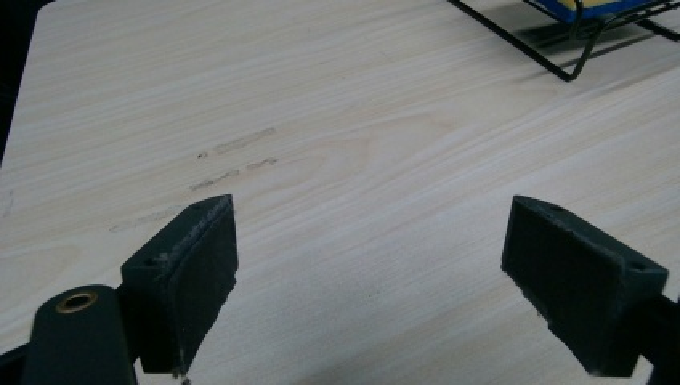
(1) What's the z-distance of pixel [494, 34] from the camera?
Solution: 11.0 inches.
(2) Give me the direct distance from pixel [374, 64] to pixel [204, 145].
Solution: 5.4 inches.
(3) Compute the depth of pixel [291, 249] in camera coordinates.
Solution: 7.0 inches.
